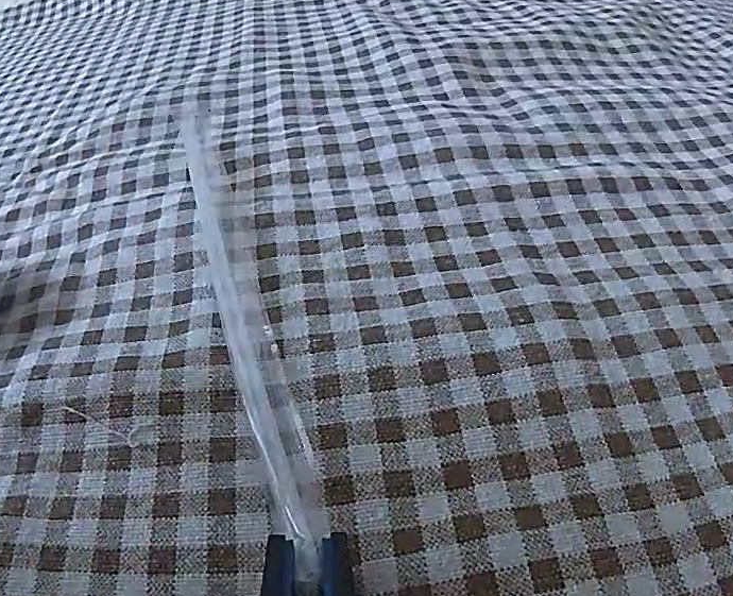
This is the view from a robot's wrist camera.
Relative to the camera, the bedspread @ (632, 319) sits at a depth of 16 cm.
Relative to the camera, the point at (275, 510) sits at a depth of 12 cm.
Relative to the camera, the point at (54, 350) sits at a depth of 16 cm.
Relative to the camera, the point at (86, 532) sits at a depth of 12 cm.
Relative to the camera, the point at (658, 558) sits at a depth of 11 cm.
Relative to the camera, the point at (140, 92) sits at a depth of 29 cm.
